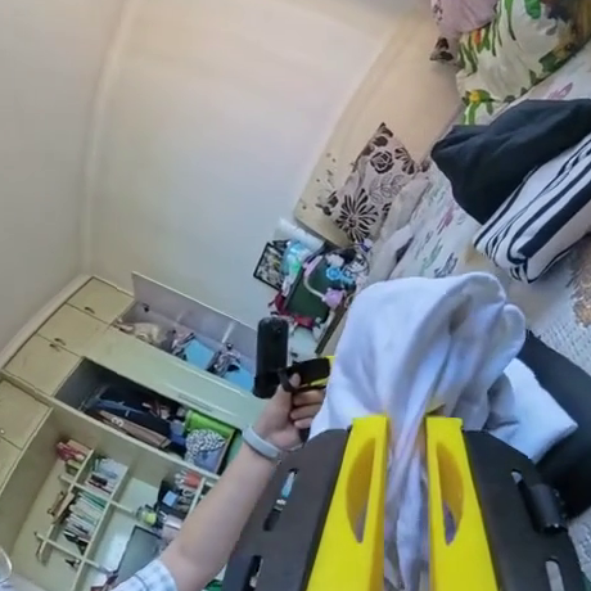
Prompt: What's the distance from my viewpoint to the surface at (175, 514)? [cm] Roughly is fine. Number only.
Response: 231

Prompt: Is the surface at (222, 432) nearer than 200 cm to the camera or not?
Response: No

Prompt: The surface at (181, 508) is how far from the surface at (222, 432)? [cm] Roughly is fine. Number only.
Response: 66

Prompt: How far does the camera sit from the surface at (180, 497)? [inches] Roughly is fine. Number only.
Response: 95

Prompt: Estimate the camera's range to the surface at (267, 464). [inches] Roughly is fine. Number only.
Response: 18

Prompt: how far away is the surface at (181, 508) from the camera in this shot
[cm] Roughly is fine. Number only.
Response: 233

